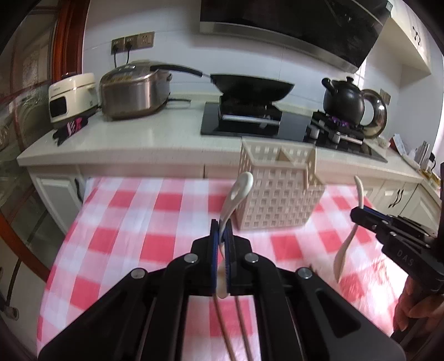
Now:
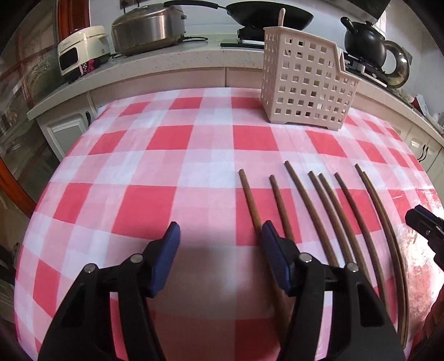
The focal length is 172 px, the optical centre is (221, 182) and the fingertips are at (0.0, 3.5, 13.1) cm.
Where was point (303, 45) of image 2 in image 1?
[273, 175]
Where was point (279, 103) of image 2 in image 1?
[248, 219]
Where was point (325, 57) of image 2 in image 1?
[293, 181]
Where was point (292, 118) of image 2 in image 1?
[259, 227]
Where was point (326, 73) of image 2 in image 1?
[293, 192]
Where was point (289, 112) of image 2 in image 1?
[256, 225]
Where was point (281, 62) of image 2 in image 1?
[252, 191]
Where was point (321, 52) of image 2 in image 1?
[291, 176]
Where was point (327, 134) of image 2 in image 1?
[290, 235]
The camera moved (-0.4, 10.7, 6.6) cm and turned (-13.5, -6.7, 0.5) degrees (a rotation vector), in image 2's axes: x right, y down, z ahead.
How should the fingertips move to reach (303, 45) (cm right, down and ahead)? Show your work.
Same point in image 1: (273, 175)
Lens distortion: too large to triangulate
Estimated depth ≈ 14.4 cm
Right of the camera ≈ 10.2 cm
Down from the camera ≈ -17.1 cm
Offset = (right, down, depth) - fingertips = (10.2, -17.1, 14.4) - (0.0, 3.5, 13.1) = (10.2, -20.6, 1.3) cm
Would closing now pinch that exact spot? no
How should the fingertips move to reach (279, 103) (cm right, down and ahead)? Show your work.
Same point in image 1: (248, 219)
Lens distortion: too large to triangulate
Estimated depth ≈ 21.4 cm
Right of the camera ≈ 8.3 cm
Down from the camera ≈ -11.2 cm
Offset = (right, down, depth) - fingertips = (8.3, -11.2, 21.4) - (0.0, 3.5, 13.1) = (8.3, -14.7, 8.3) cm
Would closing now pinch that exact spot? no
